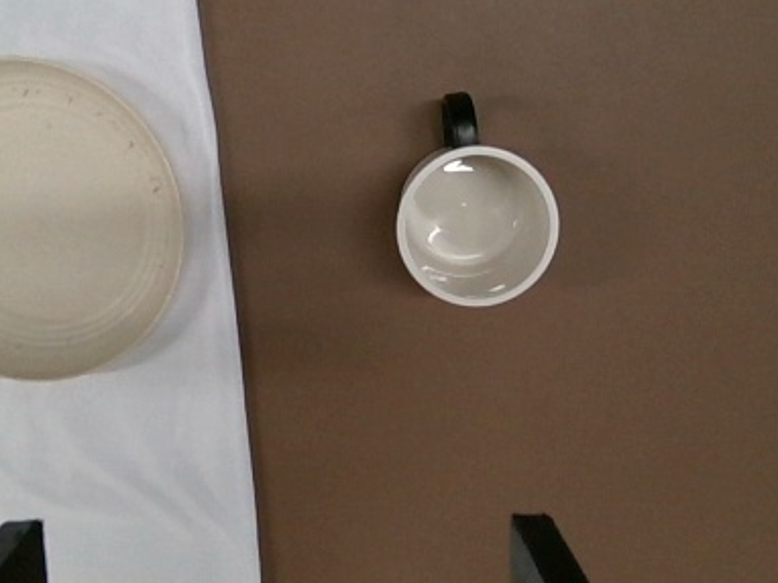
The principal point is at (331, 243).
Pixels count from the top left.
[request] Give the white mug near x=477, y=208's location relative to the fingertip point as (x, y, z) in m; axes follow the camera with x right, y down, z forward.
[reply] (0.111, -0.084, 0.378)
